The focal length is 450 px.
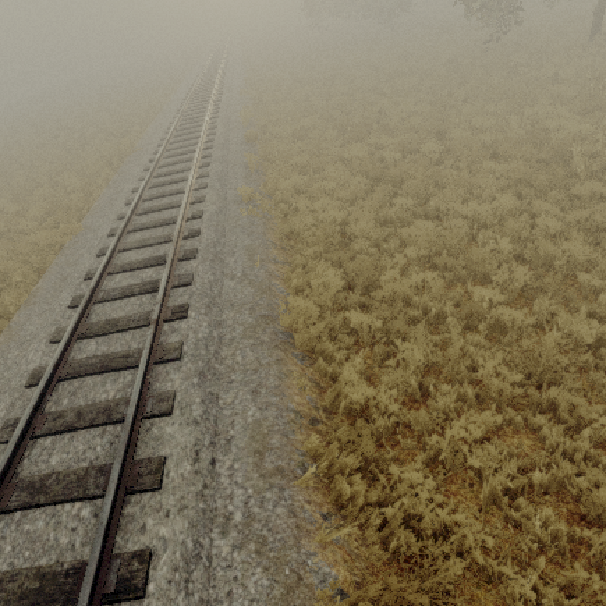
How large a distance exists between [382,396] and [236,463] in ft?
6.50

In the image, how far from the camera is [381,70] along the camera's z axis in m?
24.1

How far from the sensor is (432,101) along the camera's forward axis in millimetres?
17230

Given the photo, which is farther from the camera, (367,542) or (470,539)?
(367,542)

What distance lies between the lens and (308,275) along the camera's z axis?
27.6 ft

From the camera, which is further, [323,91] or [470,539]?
[323,91]

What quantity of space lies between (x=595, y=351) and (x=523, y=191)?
475cm

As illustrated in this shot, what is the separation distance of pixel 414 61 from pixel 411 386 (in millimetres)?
24257

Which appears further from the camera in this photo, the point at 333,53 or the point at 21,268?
the point at 333,53

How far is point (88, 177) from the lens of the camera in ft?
58.1

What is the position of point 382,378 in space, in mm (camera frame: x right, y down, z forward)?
(1052, 1034, 6299)

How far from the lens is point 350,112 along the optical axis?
62.9ft

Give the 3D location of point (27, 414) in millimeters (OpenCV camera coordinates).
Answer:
(-3755, 1514, 5641)

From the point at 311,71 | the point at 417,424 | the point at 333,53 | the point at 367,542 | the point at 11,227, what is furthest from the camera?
the point at 333,53

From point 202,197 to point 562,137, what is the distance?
940cm

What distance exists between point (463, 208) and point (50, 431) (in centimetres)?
862

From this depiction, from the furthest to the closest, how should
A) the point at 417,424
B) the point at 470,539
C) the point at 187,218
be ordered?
the point at 187,218, the point at 417,424, the point at 470,539

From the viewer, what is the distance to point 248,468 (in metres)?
5.05

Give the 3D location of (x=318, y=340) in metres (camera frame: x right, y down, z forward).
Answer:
(0.20, 0.60, 7.17)

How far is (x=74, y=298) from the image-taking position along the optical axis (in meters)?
8.42

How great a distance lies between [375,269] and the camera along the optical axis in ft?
27.3

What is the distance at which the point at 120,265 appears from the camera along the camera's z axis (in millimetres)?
9335
